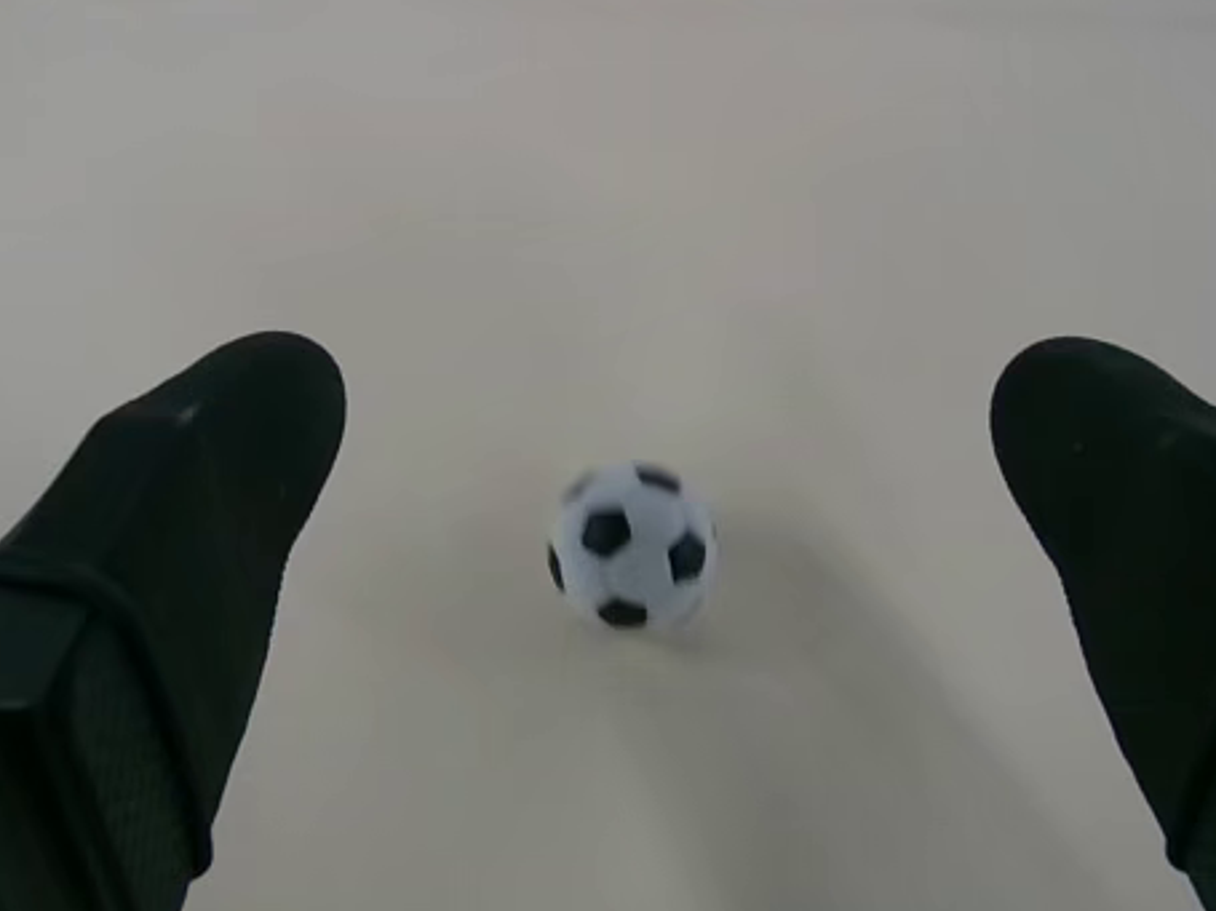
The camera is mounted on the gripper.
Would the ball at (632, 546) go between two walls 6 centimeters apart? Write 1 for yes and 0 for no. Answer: 1
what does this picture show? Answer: A wrist camera view of a soccer-patterned ball on a plain pale surface, with a dark gripper finger on each side of the frame.
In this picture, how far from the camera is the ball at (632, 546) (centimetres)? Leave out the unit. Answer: 14.7
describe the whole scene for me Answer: A small black and white ball with a soccer pattern sits on a plain, pale grey-beige surface. Two dark gripper fingers come in from the left and right edges, with the ball between and a bit below their tips in the frame. A soft shadow runs from the ball toward the lower right, and nothing else is on the surface.
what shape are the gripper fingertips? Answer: They taper to rounded ends.
